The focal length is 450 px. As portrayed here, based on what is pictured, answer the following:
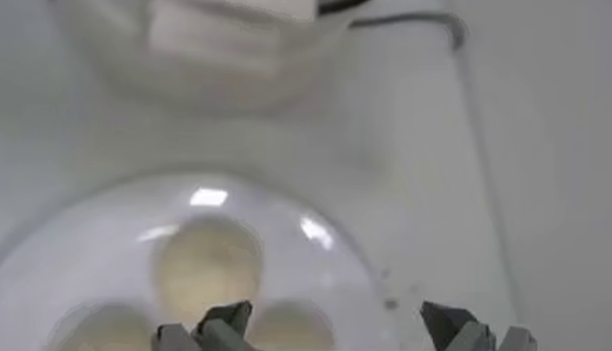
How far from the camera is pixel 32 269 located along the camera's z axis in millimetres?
304

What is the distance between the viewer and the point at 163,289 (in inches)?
13.09

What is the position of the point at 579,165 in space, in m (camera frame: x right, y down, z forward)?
(0.287, -0.010, 0.465)

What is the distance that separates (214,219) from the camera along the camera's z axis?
35.6cm

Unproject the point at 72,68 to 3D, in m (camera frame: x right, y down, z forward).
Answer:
(-0.189, -0.086, 0.374)

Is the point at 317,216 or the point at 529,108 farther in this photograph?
the point at 529,108

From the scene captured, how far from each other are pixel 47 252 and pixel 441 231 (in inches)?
12.66

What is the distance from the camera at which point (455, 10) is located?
0.505 m

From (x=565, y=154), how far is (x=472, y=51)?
148 millimetres

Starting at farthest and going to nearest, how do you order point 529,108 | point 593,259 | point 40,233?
point 529,108
point 593,259
point 40,233

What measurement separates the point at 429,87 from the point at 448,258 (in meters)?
0.174

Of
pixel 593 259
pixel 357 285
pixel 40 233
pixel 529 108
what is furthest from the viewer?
pixel 529 108

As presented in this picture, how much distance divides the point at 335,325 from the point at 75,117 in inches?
10.41

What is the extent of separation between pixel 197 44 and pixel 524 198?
343 mm

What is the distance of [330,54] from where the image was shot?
444 millimetres

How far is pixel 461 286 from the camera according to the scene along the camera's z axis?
0.402 metres

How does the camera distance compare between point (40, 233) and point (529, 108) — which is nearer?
point (40, 233)

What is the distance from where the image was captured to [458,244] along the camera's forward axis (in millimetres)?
415

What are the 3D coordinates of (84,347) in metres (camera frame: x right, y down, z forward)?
(-0.153, 0.119, 0.306)

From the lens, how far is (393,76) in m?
0.455

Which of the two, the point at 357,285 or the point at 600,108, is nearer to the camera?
the point at 357,285

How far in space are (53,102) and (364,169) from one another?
0.862ft

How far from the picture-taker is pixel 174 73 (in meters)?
0.394
